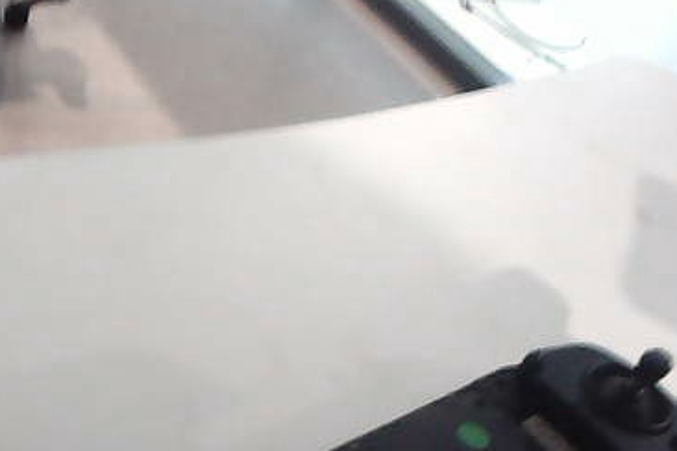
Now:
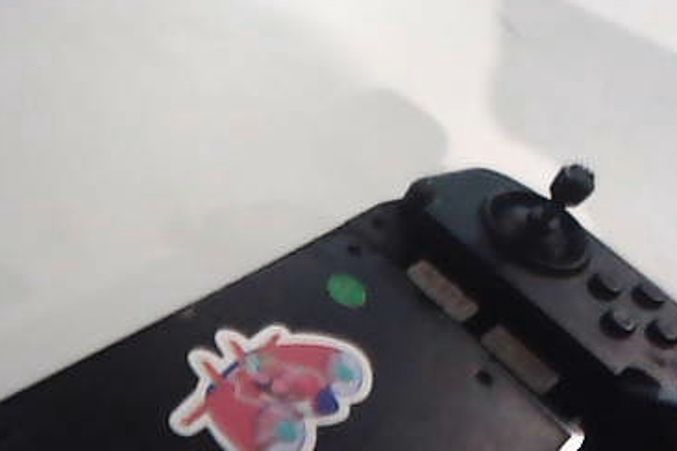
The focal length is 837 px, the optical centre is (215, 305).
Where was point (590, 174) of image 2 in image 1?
[668, 358]
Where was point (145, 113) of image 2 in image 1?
[328, 284]
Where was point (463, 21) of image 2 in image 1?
[599, 214]
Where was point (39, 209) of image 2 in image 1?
[249, 352]
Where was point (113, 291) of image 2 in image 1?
[299, 414]
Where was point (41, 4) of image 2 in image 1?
[257, 202]
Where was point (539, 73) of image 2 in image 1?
[667, 259]
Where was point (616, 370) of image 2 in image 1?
out of view
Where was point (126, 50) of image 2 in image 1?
[317, 236]
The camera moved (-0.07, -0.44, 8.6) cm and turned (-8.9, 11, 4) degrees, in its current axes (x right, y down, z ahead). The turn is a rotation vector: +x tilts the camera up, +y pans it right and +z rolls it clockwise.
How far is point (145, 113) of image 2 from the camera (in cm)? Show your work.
Match in image 1: (328, 284)
Lens distortion: small
Corrected for the turn = (328, 284) rotated by (8.9, -11, -4) degrees = (161, 150)
Shift in y = 150 - 113 = 37 px
Pixels from centre = 150 - 305 = -155 px
Depth = (focal length * move down - pixels from centre * move ahead) / shift = (837 * (-0.44) - (-155) * 8.6) / 37 = (-368.28 - (-1333)) / 37 = 964.72 / 37 = 26.1 cm
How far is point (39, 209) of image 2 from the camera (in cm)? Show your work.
Match in image 1: (249, 352)
Lens distortion: small
Corrected for the turn = (249, 352) rotated by (8.9, -11, -4) degrees = (86, 224)
Shift in x = 86 - 39 = 47 px
Pixels from centre = 86 - 215 = -129 px
Depth = (focal length * move right - pixels from centre * move ahead) / shift = (837 * (-0.07) - (-129) * 8.6) / 47 = (-58.59 - (-1109.4)) / 47 = 1050.81 / 47 = 22.4 cm
